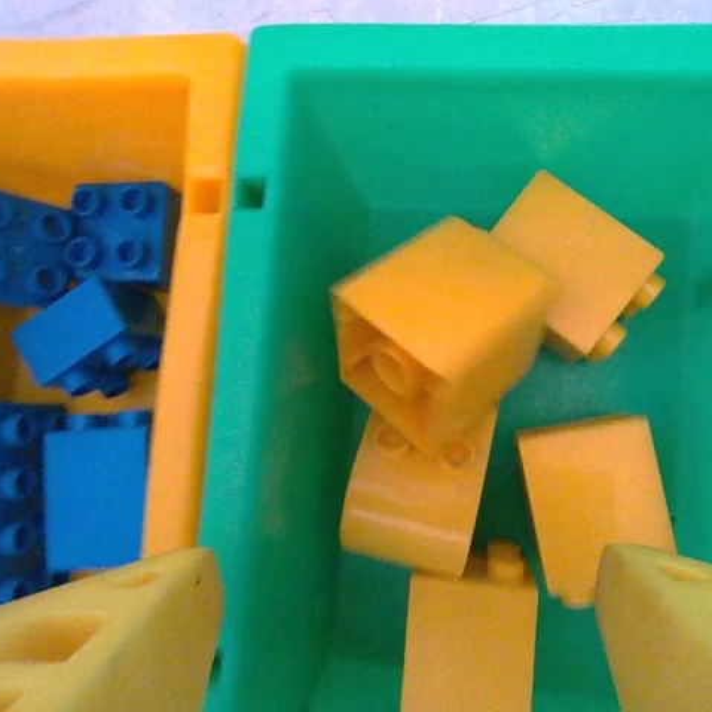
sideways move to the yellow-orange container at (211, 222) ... 3.8 centimetres left.
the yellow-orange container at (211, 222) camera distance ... 11.4 centimetres.
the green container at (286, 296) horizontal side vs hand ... Left.
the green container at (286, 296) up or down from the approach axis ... Up.
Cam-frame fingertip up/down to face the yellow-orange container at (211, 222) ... Up.
